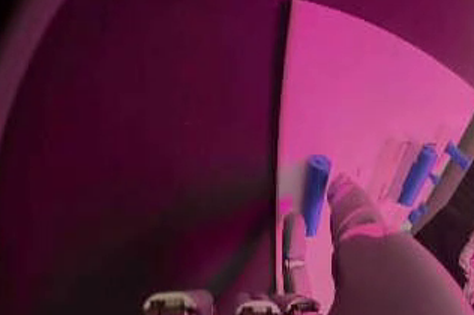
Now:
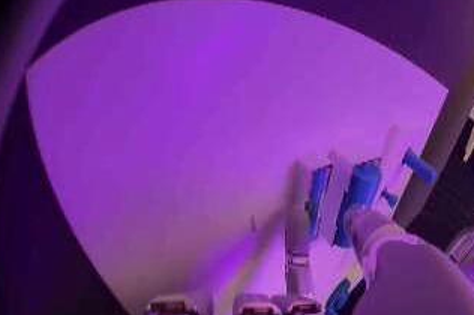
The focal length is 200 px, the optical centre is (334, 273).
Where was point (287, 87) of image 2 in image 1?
[394, 87]
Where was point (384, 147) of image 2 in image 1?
[433, 138]
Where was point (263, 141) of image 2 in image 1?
[376, 117]
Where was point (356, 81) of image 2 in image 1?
[426, 89]
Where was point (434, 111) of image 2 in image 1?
[469, 113]
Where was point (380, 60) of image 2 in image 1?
[440, 75]
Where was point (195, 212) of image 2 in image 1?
[334, 150]
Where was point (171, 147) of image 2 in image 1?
[337, 103]
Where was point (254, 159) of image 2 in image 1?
[369, 127]
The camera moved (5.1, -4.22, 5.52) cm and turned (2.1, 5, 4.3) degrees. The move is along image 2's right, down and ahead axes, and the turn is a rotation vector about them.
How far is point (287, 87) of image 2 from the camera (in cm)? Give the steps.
In image 1: (394, 87)
Lens distortion: too large to triangulate
Depth ≈ 8.2 cm
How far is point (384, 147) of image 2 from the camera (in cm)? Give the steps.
In image 1: (433, 138)
Lens distortion: too large to triangulate
Depth ≈ 19.5 cm
